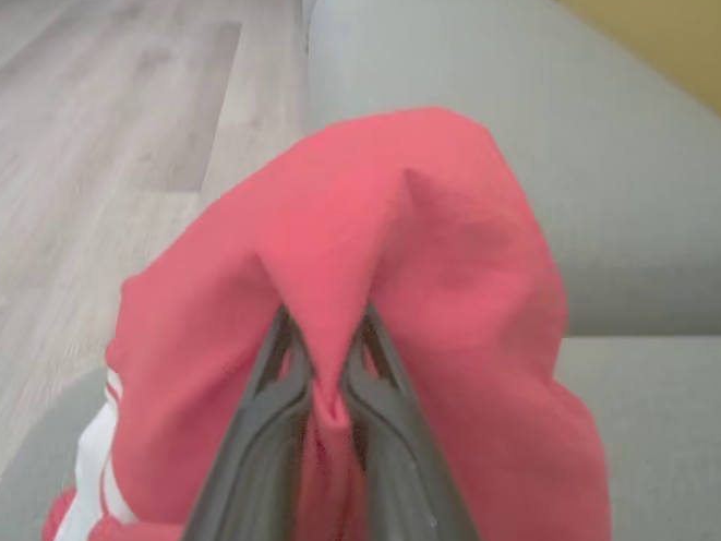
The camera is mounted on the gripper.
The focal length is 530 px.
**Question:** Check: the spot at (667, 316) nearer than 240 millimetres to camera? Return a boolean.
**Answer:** False

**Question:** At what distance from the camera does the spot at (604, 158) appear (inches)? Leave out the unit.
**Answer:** 24.2

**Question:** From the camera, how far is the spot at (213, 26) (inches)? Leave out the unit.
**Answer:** 78.9

